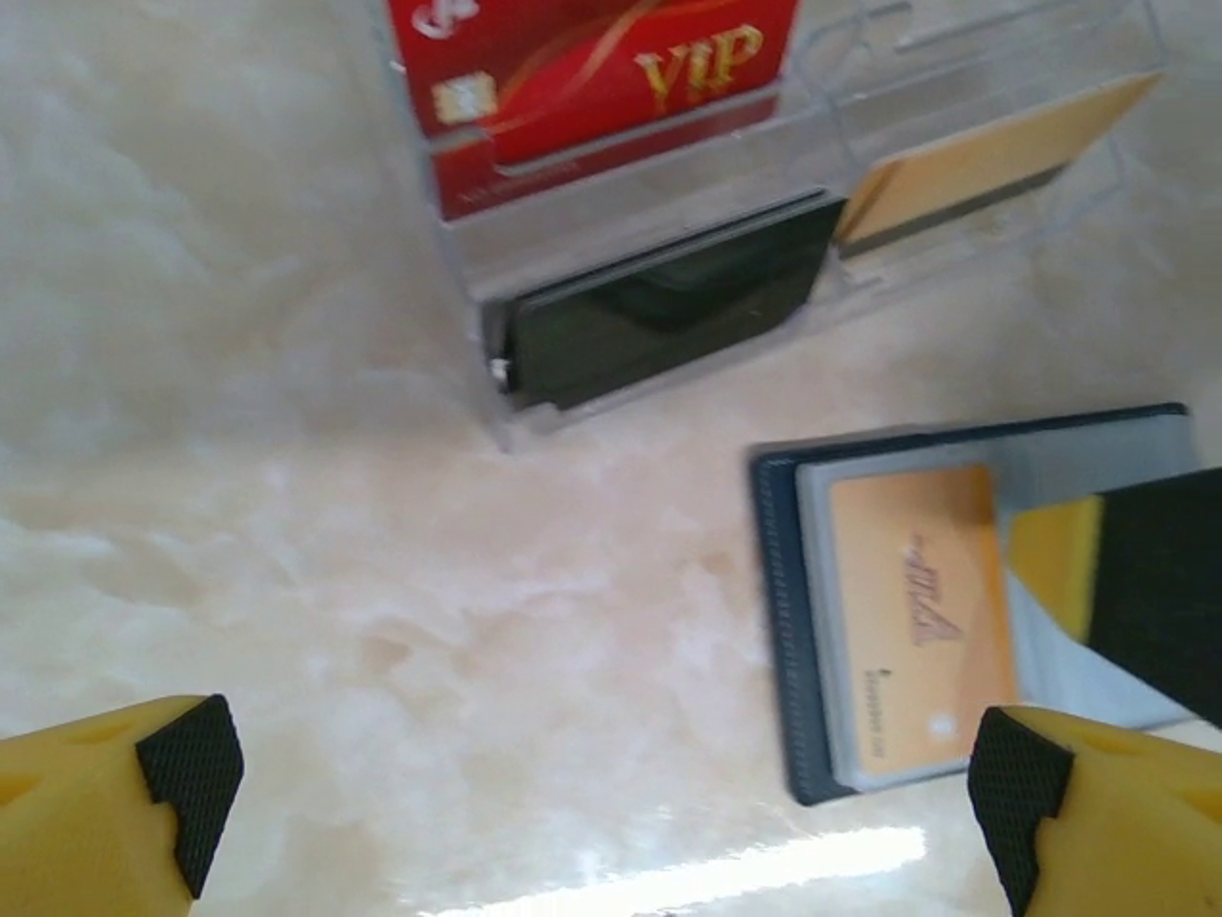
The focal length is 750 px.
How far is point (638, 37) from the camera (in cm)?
14.7
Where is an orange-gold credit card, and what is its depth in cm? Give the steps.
Location: (913, 533)
Edge pixels: (902, 474), (940, 766)
Apparent span = sqrt((940 - 902)^2 + (766 - 474)^2) = 294 px
True span ≈ 8.6 cm
Depth = focal length * true span / apparent span = 750 * 8.6 / 294 = 21.9 cm
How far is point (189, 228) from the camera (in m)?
0.199
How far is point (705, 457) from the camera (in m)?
0.222
